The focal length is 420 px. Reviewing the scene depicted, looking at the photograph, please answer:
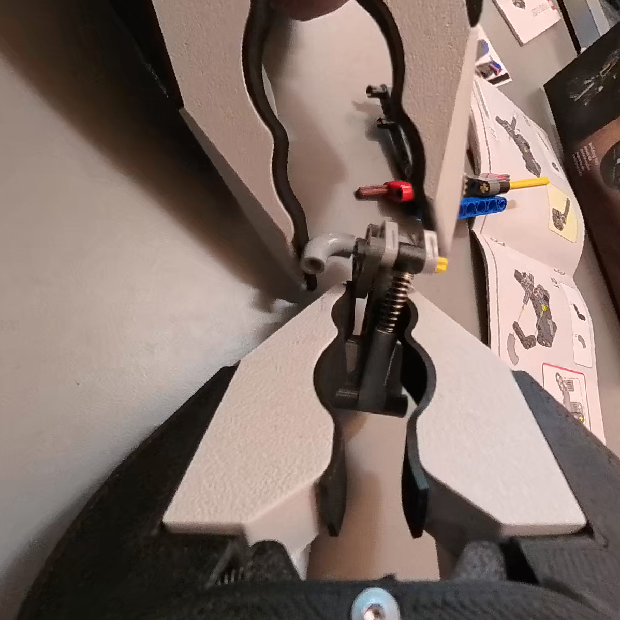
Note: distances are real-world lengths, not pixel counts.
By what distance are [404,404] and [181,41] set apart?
11.6cm

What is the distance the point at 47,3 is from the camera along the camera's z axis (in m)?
0.15

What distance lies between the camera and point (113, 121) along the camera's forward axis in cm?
14.3

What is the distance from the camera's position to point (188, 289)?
0.449 ft

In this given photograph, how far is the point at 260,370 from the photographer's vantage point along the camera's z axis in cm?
9.6

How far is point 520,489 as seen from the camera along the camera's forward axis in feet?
0.20

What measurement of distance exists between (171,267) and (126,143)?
42 millimetres

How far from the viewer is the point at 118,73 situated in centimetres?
15.0

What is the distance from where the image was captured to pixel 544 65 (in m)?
0.36

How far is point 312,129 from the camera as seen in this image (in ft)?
0.61

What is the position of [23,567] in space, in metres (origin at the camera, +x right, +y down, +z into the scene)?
(-0.060, 0.056, 0.099)

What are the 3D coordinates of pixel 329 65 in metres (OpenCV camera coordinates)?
(0.012, -0.116, 0.204)

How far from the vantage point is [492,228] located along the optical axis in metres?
0.23

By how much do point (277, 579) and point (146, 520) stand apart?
0.077ft

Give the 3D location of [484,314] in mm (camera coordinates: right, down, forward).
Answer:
(92, 3, 204)
